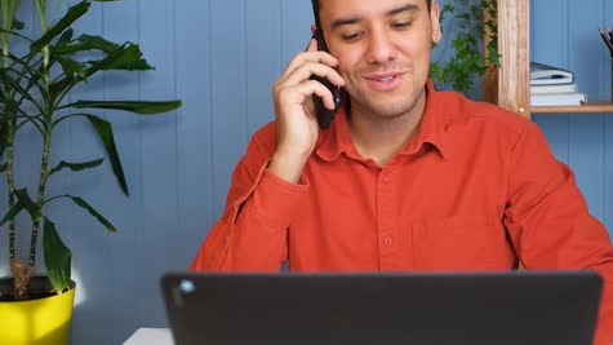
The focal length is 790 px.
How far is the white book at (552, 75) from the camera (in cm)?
235.0
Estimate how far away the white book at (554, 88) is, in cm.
235.2
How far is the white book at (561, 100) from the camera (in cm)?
234.2
